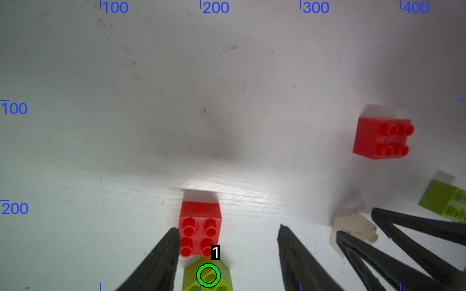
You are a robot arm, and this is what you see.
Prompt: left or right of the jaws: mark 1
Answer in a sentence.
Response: Aligning the TCP with mark 1 requires a shift to the left.

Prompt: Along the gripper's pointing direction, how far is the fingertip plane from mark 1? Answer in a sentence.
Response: The approach-axis offset between the TCP and mark 1 is 1.2 cm.

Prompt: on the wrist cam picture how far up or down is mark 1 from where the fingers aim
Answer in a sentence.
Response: In the eye-in-hand camera, the up/down gap between the gripper's aim and mark 1 is 6.6 cm down.

